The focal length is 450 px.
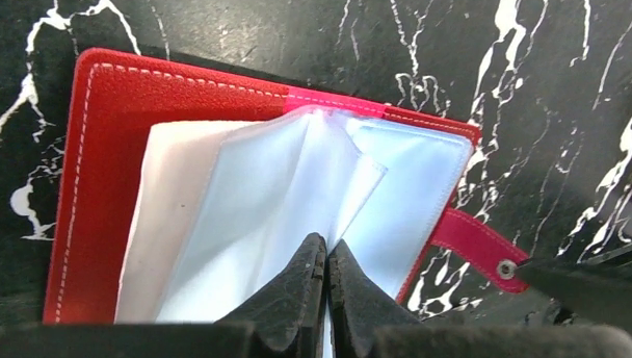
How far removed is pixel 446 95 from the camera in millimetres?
182

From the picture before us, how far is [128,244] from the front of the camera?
143 mm

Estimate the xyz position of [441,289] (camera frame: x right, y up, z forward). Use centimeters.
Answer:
(7.3, -6.4, 25.7)

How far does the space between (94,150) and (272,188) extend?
0.057 metres

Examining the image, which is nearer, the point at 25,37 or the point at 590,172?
the point at 25,37

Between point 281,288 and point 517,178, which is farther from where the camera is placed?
point 517,178

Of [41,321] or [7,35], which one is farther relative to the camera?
[41,321]

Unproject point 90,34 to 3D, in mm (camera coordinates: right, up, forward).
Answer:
(-56, 36, 114)

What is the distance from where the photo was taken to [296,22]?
0.137 metres

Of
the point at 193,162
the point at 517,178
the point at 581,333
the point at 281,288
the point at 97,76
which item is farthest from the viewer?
the point at 517,178

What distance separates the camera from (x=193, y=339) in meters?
0.033

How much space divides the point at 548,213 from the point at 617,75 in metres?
0.088

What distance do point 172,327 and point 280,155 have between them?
0.389 feet

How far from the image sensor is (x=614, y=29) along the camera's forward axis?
21.1 cm

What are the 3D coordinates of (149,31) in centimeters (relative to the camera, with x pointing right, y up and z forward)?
(-4.4, 3.9, 12.0)

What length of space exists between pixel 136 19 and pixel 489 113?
0.488 ft

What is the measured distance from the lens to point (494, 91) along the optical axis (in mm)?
193

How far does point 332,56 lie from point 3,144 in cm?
9.6

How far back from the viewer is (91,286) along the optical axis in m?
0.148

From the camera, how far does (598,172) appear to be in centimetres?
27.5

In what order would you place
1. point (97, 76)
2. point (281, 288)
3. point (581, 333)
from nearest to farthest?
point (581, 333), point (281, 288), point (97, 76)

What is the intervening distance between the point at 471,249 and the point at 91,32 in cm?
17.0

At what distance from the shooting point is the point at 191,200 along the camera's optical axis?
0.148 metres
